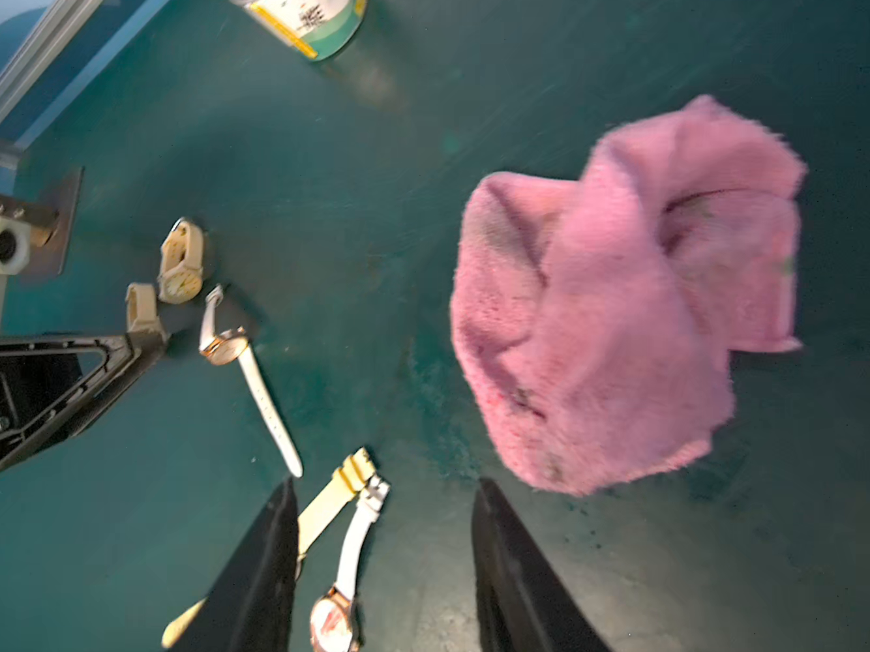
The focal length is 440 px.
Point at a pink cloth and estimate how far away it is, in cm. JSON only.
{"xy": [625, 273], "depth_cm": 13.3}
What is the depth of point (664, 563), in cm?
17.1
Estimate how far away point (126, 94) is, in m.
0.590
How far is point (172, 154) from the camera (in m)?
0.476
